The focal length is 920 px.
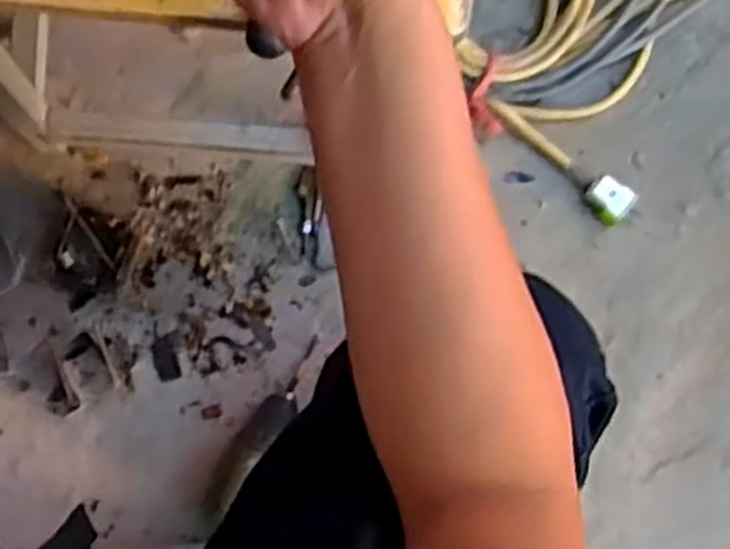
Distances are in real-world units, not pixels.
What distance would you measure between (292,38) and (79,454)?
64.2 centimetres

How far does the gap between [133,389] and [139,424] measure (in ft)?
0.119

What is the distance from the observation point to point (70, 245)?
88.7cm

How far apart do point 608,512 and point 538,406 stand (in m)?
0.663

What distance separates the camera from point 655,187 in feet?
3.248

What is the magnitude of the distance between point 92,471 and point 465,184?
2.123ft

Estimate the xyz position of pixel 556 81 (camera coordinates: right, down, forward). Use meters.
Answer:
(0.189, -0.185, 0.979)

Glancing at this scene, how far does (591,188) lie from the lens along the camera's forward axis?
980mm

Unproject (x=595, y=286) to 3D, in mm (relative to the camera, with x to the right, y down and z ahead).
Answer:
(237, 18, 983)

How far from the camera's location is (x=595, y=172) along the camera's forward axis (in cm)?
99.2

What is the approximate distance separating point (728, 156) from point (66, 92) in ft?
2.199

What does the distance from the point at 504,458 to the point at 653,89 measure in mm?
727

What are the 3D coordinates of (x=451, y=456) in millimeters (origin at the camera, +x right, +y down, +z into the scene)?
(35, 75, 370)

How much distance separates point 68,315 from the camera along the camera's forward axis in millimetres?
915

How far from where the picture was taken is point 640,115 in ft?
3.282

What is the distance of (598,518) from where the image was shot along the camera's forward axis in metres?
0.988

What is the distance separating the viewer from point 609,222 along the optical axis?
97.3cm

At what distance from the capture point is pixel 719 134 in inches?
39.51
